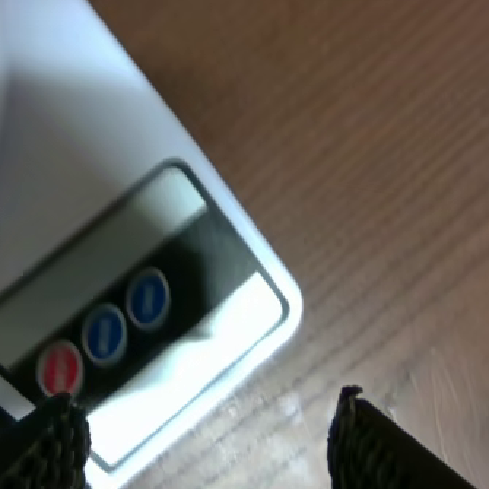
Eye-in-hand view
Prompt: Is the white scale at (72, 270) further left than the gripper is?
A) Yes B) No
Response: A

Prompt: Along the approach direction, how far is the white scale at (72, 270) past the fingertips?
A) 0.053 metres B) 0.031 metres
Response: B

